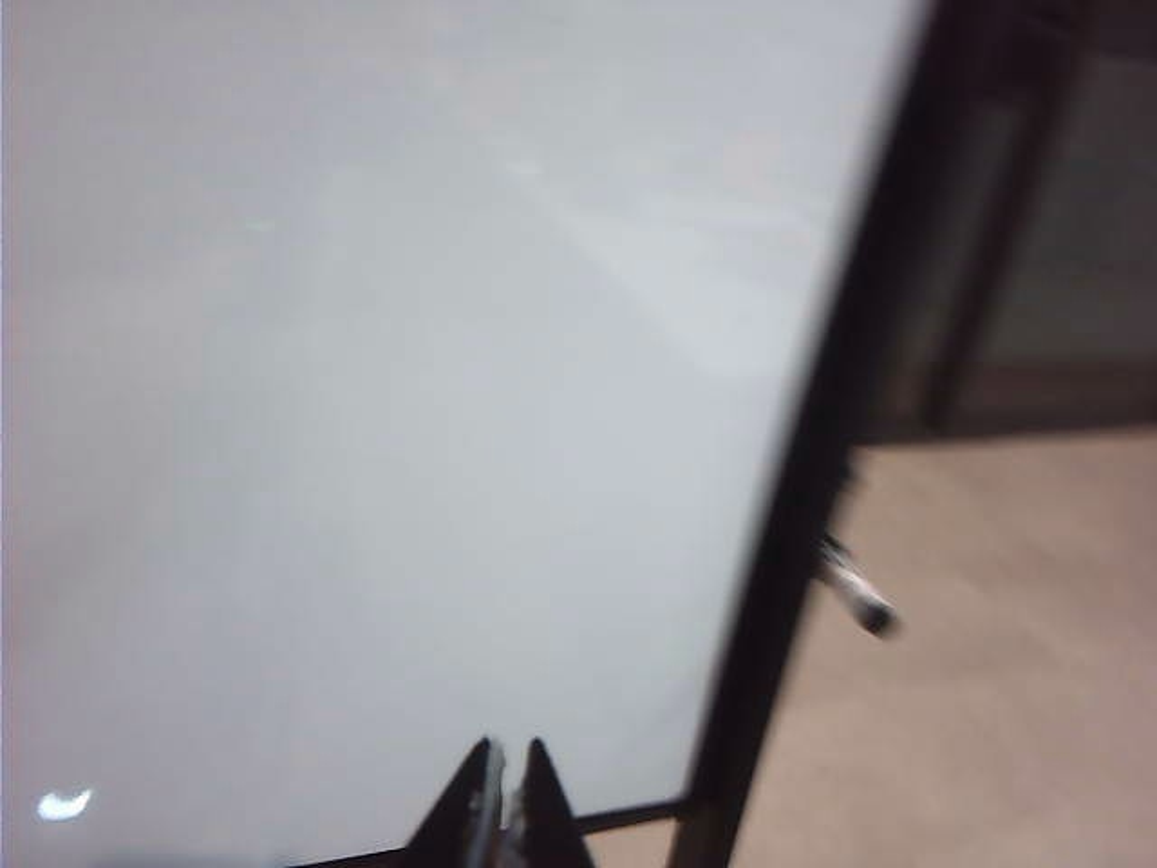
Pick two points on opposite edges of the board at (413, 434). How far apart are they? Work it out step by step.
Physical size ≈ 30.9 cm
Edges: (13, 434), (785, 434)
Size in the image = 785 - 13 = 772 px
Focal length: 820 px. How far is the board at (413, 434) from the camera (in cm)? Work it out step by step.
Depth = focal length × physical size / size in the image = 820 × 30.9 / 772 = 32.8 cm
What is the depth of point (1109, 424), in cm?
262.9
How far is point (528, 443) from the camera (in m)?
0.350
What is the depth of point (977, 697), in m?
1.625
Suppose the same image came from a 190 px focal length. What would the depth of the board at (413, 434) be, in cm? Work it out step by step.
Depth = focal length × physical size / size in the image = 190 × 30.9 / 772 = 7.6 cm
